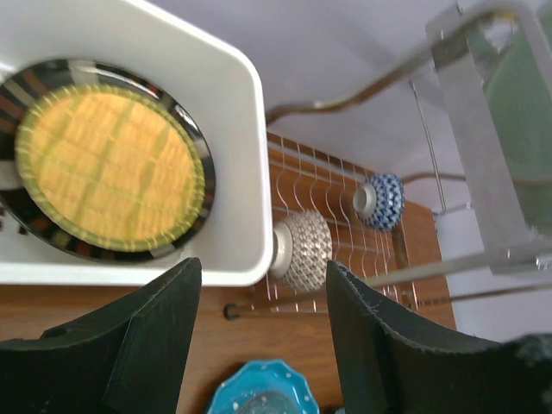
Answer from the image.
Which of the surface at (253, 373) or the surface at (47, 291) is the shorter distance from the camera?
Options: the surface at (253, 373) | the surface at (47, 291)
the surface at (47, 291)
Which of the surface at (510, 302) or the surface at (248, 276) is the shorter distance from the camera?
Options: the surface at (510, 302) | the surface at (248, 276)
the surface at (248, 276)
Which of the surface at (307, 230) or the surface at (388, 388) is the shorter distance from the camera?
Options: the surface at (388, 388) | the surface at (307, 230)
the surface at (388, 388)
So how far away from us is the surface at (455, 97) in this picture?
Options: 118.4 cm | 27.9 cm | 57.5 cm | 243.7 cm
27.9 cm
Give an estimate of the distance between the surface at (253, 373) and the surface at (307, 230).
Options: 20.8 cm | 29.1 cm
20.8 cm
What is the true 3D distance from the surface at (388, 388) to the surface at (510, 302)?
Options: 22.1 cm | 59.4 cm | 36.2 cm | 97.4 cm
97.4 cm
